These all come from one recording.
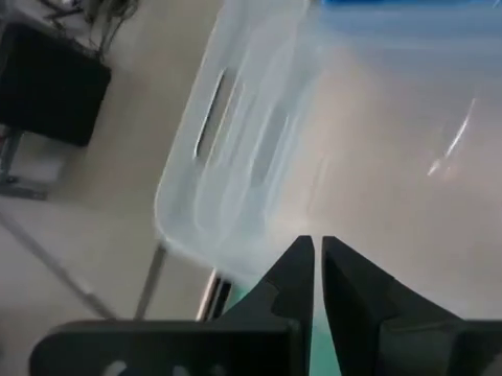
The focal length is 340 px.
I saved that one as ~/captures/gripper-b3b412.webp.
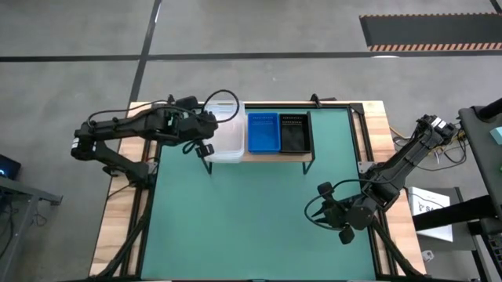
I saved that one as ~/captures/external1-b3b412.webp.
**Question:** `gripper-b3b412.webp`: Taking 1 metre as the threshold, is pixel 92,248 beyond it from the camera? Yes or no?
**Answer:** Yes

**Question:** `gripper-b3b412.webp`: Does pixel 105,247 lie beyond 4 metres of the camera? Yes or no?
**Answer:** No

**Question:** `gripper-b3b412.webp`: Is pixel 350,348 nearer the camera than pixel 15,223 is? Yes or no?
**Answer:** Yes

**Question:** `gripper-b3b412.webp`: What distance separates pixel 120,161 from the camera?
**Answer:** 2.08 metres

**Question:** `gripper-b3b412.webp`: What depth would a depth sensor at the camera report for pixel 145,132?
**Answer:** 1.98 metres

